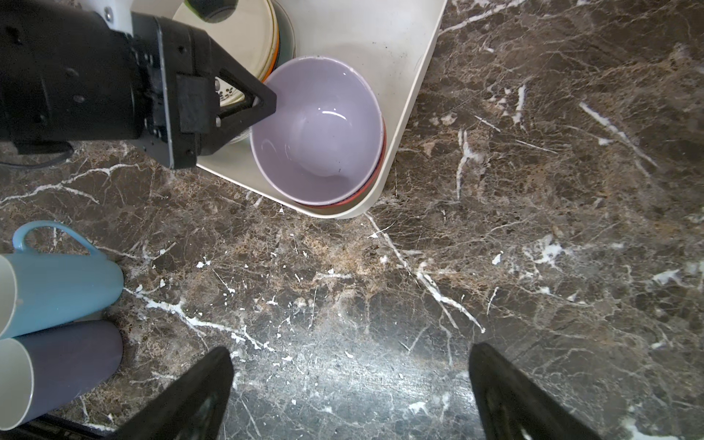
Q: Could you estimate how far the spot at pixel <446, 385> is from the camera (inches)?
A: 9.7
Q: i need the depth for the spot at pixel <407, 170>
(in inches)
A: 10.8
Q: From the camera, how far is the spot at pixel <381, 292> (inches)?
A: 10.6
Q: Find the depth of the light-blue mug at <65, 290>. (in inches)
A: 11.0
Q: Between the spot at pixel <407, 170> and the light-blue mug at <65, 290>, how far is it (inches)?
A: 16.1
